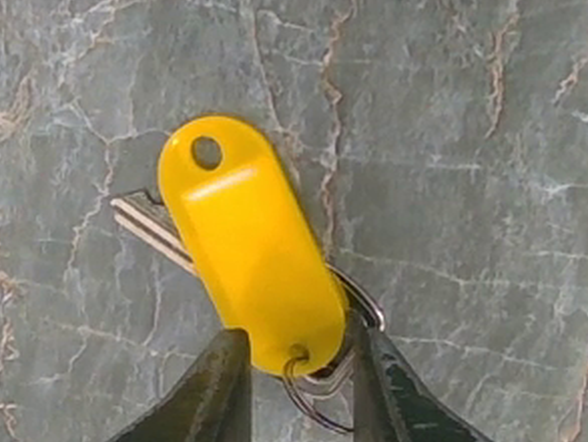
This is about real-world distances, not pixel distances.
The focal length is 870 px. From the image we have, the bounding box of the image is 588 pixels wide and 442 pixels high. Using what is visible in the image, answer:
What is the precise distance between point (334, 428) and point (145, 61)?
7.6 cm

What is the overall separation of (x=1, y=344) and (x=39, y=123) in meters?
0.05

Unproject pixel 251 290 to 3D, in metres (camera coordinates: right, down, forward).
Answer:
(-0.007, 0.011, 0.140)

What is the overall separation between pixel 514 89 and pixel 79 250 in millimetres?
86

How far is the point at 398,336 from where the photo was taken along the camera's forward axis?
15.4 centimetres

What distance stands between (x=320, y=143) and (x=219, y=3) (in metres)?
0.03

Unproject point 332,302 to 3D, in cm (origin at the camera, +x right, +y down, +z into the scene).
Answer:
(0.6, 1.4, 14.5)

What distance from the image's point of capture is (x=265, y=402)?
16.7cm

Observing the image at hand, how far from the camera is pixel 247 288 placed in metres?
0.14

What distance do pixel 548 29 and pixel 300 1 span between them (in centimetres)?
3.9

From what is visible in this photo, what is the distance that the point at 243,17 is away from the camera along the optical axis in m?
0.14

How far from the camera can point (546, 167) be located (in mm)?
137

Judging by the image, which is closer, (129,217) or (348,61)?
(348,61)

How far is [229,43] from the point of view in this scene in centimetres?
14.4

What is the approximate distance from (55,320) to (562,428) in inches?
3.90

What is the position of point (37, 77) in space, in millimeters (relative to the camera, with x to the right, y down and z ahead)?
(-46, -26, 156)

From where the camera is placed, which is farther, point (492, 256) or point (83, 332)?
point (83, 332)

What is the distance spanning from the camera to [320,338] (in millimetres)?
147

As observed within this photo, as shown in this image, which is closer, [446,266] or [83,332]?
[446,266]

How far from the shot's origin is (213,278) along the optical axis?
140 mm

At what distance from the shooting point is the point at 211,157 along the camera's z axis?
5.55 inches
